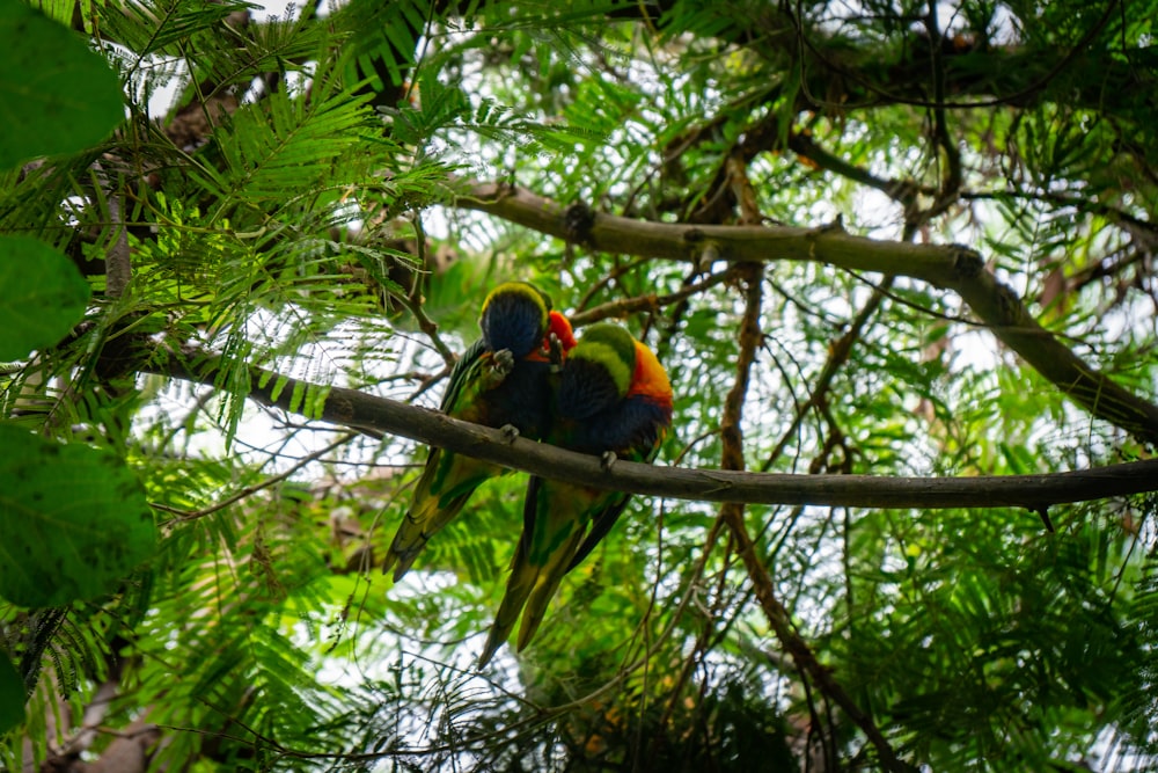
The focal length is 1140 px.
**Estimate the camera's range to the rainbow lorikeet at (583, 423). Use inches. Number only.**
31.5

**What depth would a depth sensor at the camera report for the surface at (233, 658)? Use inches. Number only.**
30.9

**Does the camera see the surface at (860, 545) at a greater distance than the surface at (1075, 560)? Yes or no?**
Yes

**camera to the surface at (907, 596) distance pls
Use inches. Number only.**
34.1

